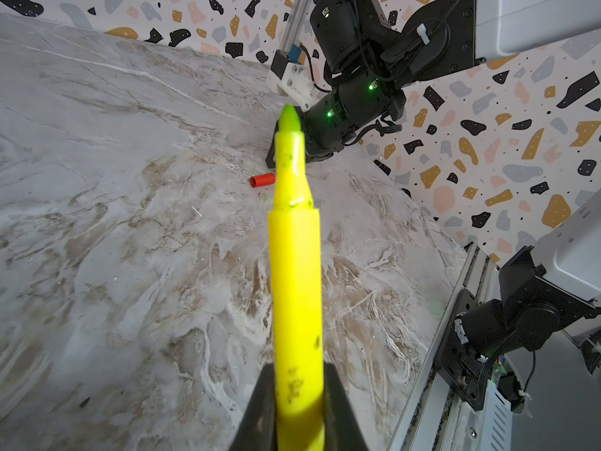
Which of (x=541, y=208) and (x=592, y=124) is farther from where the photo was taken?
(x=541, y=208)

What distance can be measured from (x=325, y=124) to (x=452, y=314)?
340mm

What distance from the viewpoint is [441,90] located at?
58.7 cm

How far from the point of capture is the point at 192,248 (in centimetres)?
27.4

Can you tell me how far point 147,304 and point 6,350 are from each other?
83mm

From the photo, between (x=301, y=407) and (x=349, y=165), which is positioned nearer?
(x=301, y=407)

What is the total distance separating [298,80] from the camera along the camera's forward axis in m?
0.37

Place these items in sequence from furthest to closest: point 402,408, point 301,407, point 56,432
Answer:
point 402,408 → point 56,432 → point 301,407

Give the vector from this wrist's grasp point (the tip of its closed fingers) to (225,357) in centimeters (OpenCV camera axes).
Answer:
(-6.7, 5.5, 13.0)

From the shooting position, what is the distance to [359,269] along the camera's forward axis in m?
0.37

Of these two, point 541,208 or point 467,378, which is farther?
point 541,208

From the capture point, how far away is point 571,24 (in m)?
0.20

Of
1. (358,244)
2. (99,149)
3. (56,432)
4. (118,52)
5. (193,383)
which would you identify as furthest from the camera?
(118,52)

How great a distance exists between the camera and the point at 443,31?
23.1 centimetres

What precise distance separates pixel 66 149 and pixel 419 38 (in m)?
0.38

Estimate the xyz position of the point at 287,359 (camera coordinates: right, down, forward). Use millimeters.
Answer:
(-3, 31, 62)

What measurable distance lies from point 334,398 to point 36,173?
336mm

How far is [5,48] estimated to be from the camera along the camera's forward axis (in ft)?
1.11

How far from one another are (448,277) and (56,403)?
0.53 m

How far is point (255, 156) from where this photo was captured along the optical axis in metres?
0.43

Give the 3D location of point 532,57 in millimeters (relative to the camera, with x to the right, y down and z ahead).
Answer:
(438, -295, 488)

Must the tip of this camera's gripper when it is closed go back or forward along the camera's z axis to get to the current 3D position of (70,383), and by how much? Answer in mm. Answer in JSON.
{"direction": "forward", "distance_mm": 79}

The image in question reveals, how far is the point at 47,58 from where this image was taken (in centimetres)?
35.9

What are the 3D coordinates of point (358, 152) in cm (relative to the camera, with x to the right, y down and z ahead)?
(14.6, -16.8, 64.2)

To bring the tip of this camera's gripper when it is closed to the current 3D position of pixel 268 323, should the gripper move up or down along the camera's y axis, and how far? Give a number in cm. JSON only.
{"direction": "down", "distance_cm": 4.0}

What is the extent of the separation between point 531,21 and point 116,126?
1.457 feet

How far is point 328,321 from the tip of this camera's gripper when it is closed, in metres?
0.21
